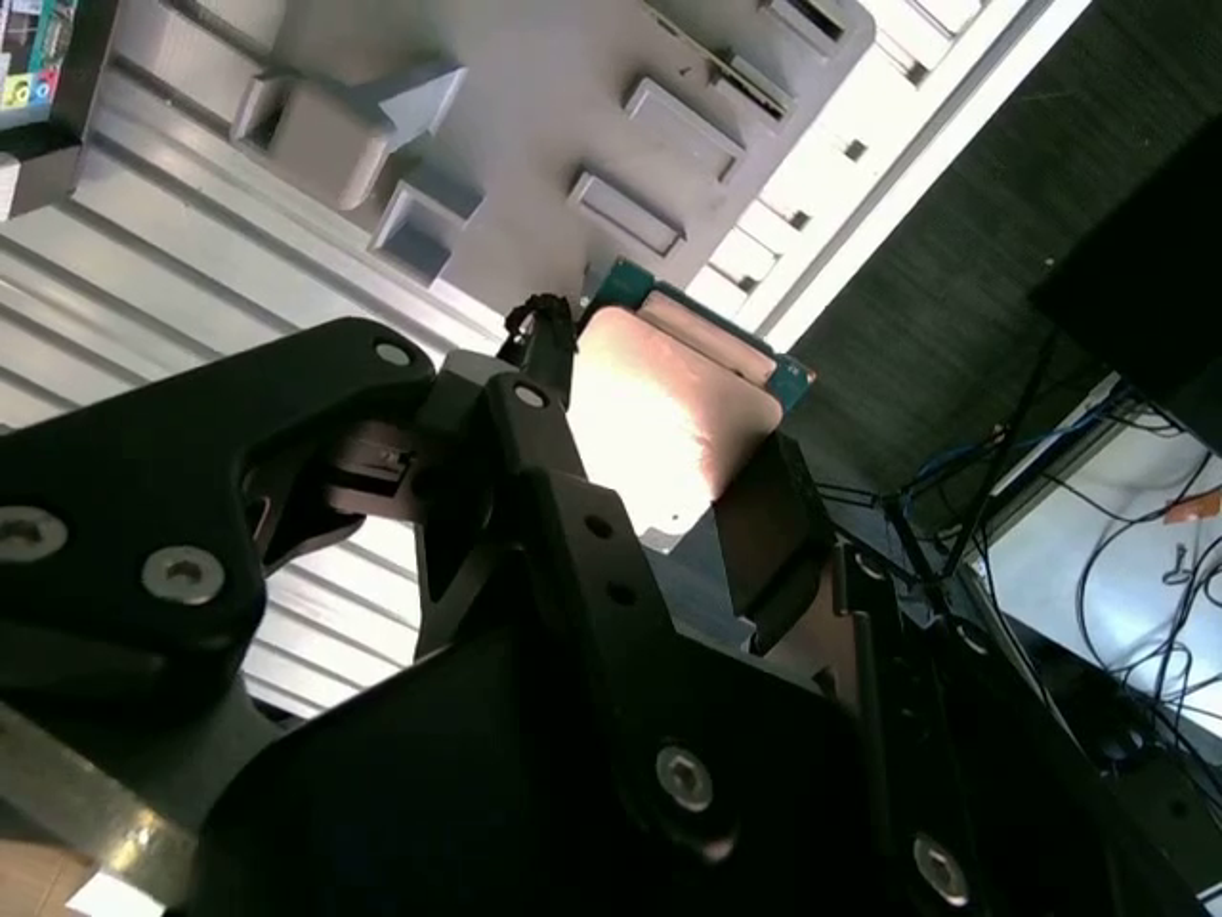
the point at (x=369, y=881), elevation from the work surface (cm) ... 34.2
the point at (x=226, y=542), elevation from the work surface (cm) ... 31.7
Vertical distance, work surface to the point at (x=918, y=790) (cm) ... 32.1
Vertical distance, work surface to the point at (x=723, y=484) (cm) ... 23.6
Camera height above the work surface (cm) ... 37.0
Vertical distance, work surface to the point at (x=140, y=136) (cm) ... 0.0
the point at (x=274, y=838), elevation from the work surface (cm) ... 34.0
